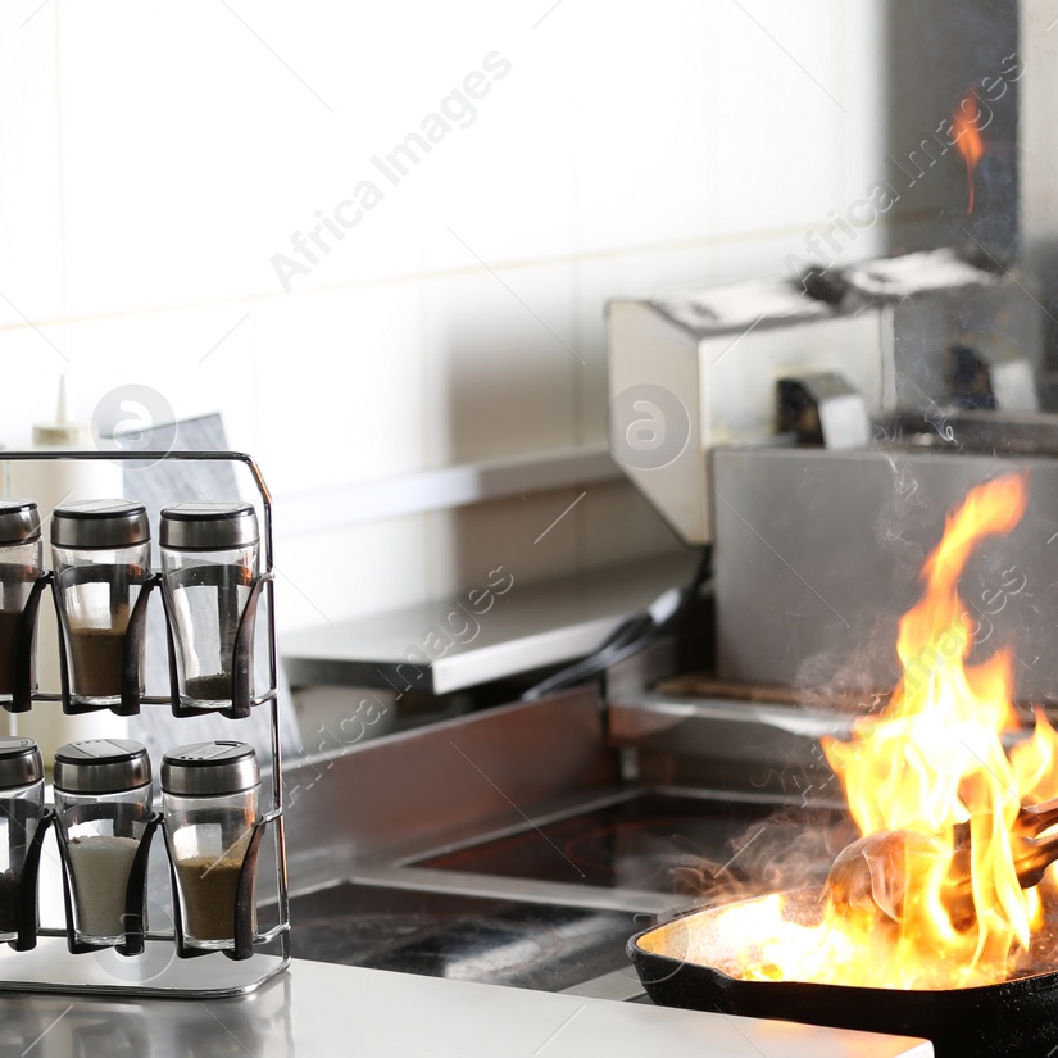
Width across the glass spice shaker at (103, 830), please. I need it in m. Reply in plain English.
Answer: Around 0.04 meters across.
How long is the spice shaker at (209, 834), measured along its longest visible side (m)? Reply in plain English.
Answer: Around 0.10 meters long.
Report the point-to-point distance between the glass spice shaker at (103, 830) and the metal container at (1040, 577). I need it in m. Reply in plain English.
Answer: I'd say 0.76 meters.
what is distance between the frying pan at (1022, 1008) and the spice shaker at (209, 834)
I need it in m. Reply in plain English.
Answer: Close to 0.41 meters.
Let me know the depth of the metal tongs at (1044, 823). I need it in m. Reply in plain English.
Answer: Estimated at 1.85 meters.
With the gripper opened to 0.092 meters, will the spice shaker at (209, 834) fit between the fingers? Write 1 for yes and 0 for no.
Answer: 1
